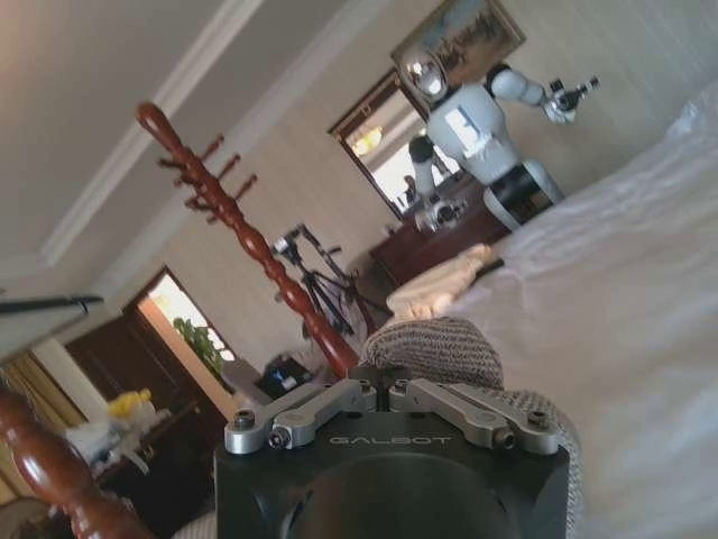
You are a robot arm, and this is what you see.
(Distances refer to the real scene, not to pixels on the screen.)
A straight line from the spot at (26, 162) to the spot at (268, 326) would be 2.48 m long.
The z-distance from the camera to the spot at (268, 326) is 4.51 m.
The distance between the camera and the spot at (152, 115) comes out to 1.49 m.
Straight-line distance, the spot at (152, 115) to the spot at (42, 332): 4.08 m.
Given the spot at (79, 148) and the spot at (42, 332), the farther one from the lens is the spot at (42, 332).
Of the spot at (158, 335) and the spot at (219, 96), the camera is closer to the spot at (219, 96).
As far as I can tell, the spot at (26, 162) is 2.66 m from the camera.
